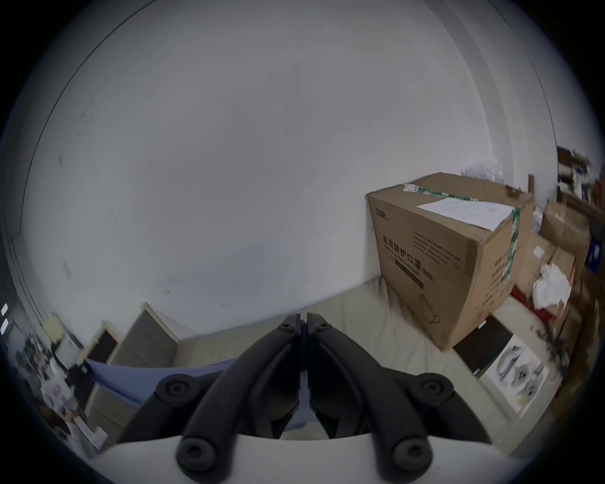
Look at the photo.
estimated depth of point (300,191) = 78.0 cm.
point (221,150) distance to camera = 66.0 cm.
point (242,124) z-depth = 63.3 cm.
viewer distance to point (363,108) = 65.7 cm.
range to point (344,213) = 84.6 cm.
